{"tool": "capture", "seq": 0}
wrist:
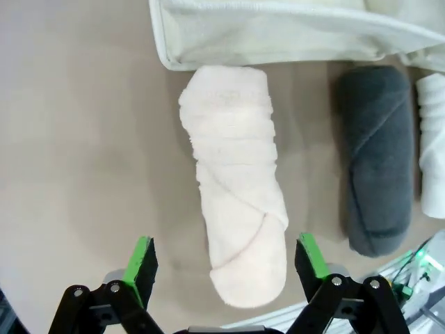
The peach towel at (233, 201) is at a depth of 19 centimeters.
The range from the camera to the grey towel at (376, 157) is 22 centimeters.
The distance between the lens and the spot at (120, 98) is 22 centimeters.
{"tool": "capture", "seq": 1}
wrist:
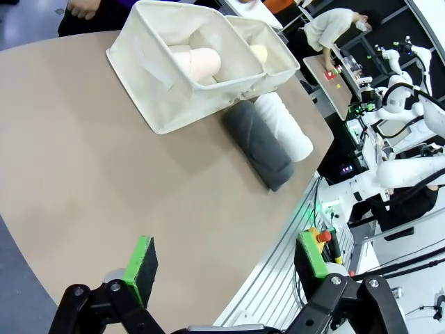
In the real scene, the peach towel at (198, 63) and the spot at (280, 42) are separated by 45 centimeters, point to point.
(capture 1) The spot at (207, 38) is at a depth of 59 centimeters.
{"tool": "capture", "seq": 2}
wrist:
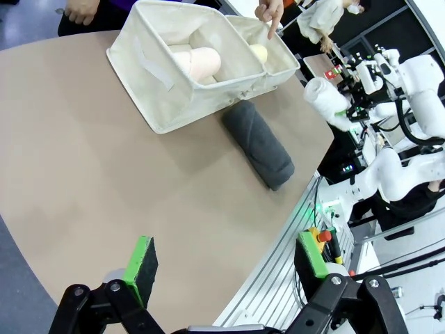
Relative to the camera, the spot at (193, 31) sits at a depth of 58 centimeters.
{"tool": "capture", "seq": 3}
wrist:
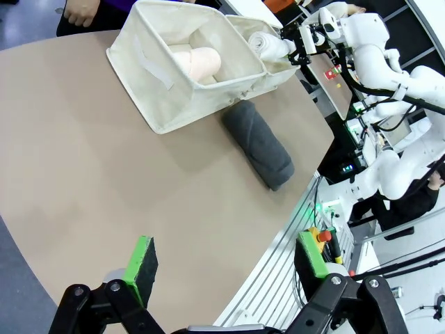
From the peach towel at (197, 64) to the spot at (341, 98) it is 198 centimeters.
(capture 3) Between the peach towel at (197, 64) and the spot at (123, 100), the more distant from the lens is the peach towel at (197, 64).
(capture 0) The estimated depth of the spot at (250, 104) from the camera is 18 centimeters.
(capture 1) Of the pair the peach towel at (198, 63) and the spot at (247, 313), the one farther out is the spot at (247, 313).
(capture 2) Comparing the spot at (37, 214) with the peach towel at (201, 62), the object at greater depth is the peach towel at (201, 62).
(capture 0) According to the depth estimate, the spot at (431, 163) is 27 centimeters from the camera.
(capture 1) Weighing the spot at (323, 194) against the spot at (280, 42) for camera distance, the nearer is the spot at (280, 42).
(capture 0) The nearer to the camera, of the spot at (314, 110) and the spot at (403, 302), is the spot at (314, 110).
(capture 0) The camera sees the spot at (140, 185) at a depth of 24 centimeters.
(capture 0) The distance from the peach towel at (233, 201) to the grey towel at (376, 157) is 15 centimeters.
